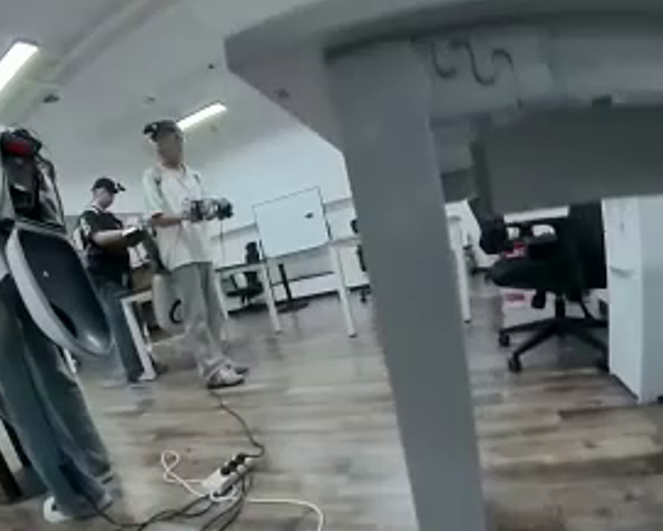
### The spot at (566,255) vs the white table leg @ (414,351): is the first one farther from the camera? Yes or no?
yes

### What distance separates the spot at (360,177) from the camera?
about 0.20 m

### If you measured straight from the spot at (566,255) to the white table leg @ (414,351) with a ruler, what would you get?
about 1.36 m

